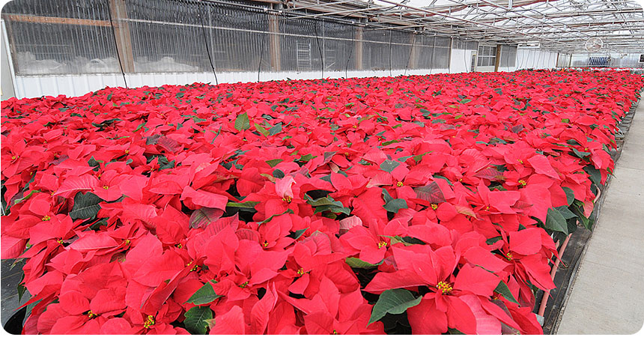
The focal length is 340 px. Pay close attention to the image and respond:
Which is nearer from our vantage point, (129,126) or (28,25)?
(129,126)

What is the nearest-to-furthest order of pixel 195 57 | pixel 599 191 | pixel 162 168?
1. pixel 162 168
2. pixel 599 191
3. pixel 195 57

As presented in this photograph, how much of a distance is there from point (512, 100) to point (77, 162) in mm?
2776

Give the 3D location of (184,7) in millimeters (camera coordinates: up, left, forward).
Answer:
(2943, 2506, 6168)

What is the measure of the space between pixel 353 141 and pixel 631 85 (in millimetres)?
5645

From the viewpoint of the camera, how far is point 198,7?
20.9 feet

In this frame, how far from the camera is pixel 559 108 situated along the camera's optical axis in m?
2.25

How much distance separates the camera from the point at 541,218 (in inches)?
27.8

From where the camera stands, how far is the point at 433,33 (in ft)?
43.6

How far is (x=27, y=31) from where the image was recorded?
186 inches

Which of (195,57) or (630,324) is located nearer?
(630,324)

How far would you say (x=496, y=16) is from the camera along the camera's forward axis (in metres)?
11.0

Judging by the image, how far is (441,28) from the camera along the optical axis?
40.5 feet

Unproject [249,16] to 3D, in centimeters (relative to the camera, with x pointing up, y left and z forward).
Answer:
(327, 155, 725)

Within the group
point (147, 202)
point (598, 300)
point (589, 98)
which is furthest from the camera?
point (589, 98)

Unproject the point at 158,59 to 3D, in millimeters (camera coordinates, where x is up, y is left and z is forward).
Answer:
(1957, 2939, 6074)

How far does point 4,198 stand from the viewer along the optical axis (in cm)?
108

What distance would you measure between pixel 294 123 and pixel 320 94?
4.00ft

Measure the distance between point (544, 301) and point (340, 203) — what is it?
22.4 inches

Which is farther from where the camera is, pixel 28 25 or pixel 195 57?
pixel 195 57

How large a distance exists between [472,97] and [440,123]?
136 centimetres

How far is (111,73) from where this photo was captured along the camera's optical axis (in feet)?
18.3

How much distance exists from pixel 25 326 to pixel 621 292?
222cm
